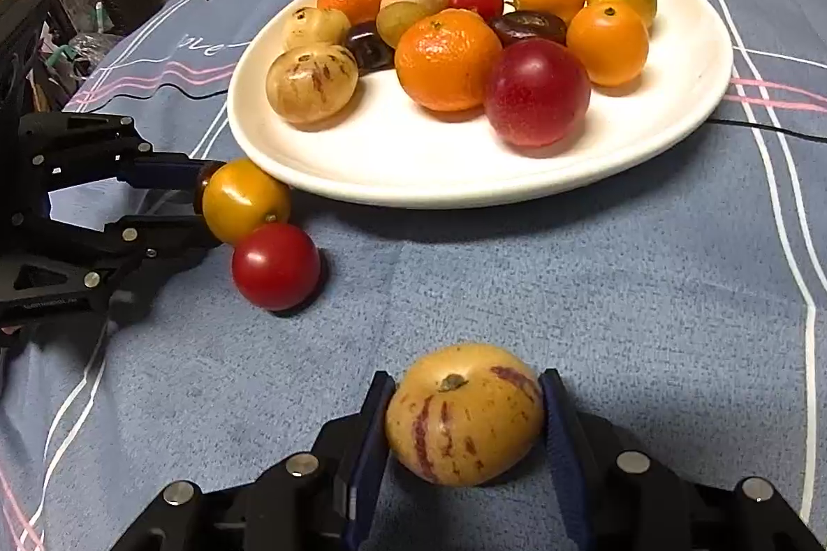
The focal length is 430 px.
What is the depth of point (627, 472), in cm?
7.2
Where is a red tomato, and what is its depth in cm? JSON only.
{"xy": [277, 267], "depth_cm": 13.6}
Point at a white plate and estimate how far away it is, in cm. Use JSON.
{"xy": [390, 153], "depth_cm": 17.4}
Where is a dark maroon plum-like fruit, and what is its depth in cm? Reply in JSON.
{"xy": [537, 93], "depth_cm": 13.7}
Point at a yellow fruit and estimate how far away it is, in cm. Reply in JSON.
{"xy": [464, 415], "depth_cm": 9.4}
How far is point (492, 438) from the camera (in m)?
0.09
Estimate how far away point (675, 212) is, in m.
0.14
